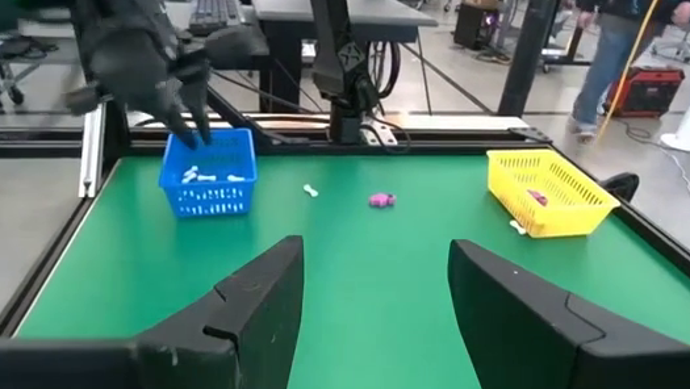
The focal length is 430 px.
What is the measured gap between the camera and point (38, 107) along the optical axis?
8.220ft

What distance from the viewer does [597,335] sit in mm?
61

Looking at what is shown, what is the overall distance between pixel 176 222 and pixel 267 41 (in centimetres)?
64.4

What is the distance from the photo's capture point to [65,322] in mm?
384

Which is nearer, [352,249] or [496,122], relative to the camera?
[352,249]

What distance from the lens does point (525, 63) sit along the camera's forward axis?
2.217 meters

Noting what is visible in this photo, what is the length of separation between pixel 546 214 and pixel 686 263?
0.569 feet

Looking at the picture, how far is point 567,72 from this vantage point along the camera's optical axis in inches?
174.67

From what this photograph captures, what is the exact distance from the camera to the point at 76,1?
34.0 centimetres

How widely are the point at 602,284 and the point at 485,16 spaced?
455.7 cm

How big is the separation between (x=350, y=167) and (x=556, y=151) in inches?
12.68

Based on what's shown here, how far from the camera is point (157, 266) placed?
1.499ft

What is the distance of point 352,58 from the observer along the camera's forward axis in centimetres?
63.2

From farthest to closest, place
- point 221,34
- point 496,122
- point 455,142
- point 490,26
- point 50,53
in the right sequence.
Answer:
point 490,26 > point 50,53 > point 496,122 > point 455,142 > point 221,34

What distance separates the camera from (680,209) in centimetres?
236.5

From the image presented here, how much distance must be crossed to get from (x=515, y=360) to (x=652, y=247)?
60.8 centimetres

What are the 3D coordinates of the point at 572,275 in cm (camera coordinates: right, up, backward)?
(26.5, -9.4, -49.9)

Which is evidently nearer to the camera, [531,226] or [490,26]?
[531,226]

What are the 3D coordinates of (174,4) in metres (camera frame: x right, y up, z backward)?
(-0.505, 0.562, -1.228)

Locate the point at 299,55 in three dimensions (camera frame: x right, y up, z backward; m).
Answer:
(-0.114, 0.346, -1.048)

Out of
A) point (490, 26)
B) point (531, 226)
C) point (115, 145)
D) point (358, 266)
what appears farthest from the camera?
point (490, 26)

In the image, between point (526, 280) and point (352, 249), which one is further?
point (352, 249)

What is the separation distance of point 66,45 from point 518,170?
2.741m
